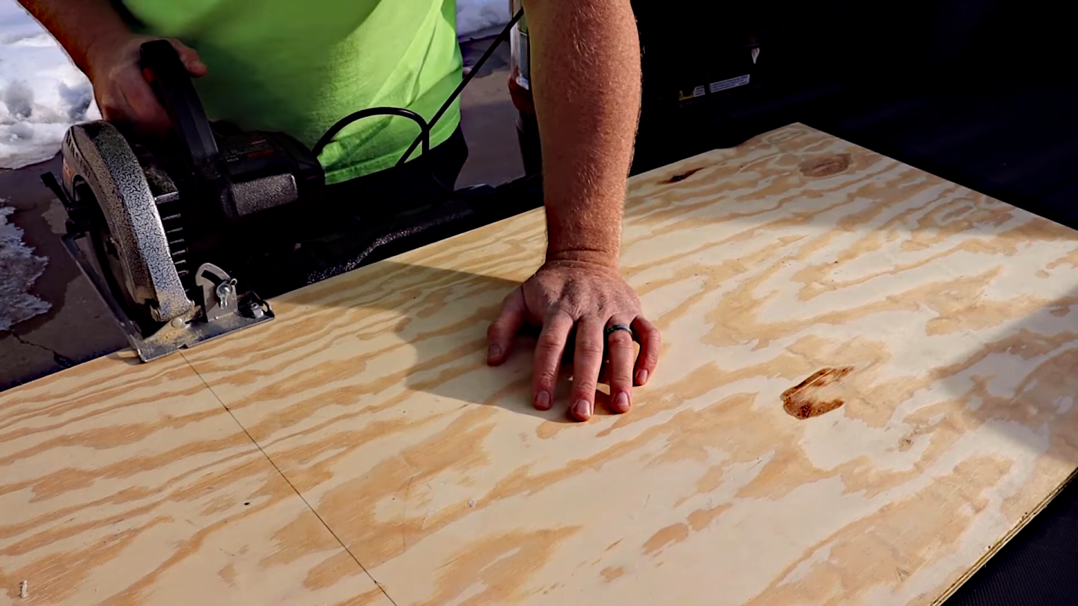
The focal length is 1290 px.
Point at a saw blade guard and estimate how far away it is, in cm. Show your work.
Position in the image: (126, 215)
Opposite edges: (83, 125), (176, 317)
Apparent size = √((176 - 83)² + (317 - 125)²) = 213 px
True size ≈ 16.6 cm
Distance = focal length × true size / apparent size = 1290 × 16.6 / 213 = 100.5 cm
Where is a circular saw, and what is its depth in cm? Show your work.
Position in the image: (177, 212)
Opposite edges: (151, 359), (171, 44)
Apparent size = √((171 - 151)² + (359 - 44)²) = 316 px
True size ≈ 25.6 cm
Distance = focal length × true size / apparent size = 1290 × 25.6 / 316 = 104.5 cm
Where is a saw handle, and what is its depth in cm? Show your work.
Position in the image: (178, 98)
Opposite edges: (150, 41), (208, 160)
Apparent size = √((208 - 150)² + (160 - 41)²) = 132 px
True size ≈ 10.6 cm
Distance = focal length × true size / apparent size = 1290 × 10.6 / 132 = 103.6 cm
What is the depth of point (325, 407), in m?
1.021
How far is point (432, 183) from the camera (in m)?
1.374
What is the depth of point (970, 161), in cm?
150.4
